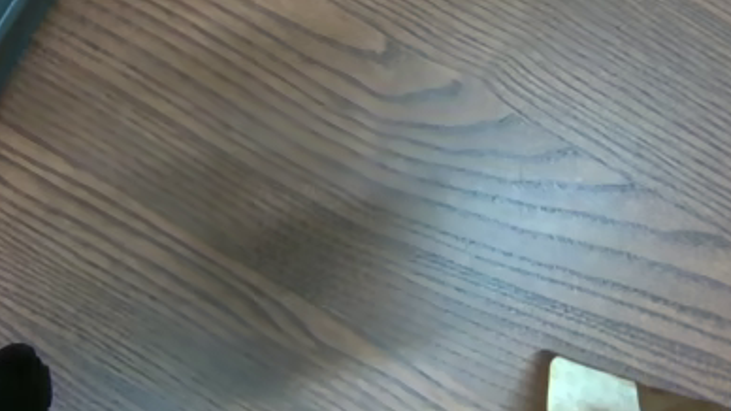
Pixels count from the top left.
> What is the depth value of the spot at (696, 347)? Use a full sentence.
The depth of the spot at (696, 347) is 28.9 cm.
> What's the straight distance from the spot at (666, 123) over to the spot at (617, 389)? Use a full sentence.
The straight-line distance between the spot at (666, 123) and the spot at (617, 389) is 12.6 cm.
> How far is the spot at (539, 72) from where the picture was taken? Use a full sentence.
The spot at (539, 72) sits 28.4 cm from the camera.
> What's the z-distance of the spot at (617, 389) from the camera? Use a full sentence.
The estimated depth of the spot at (617, 389) from the camera is 27.8 cm.
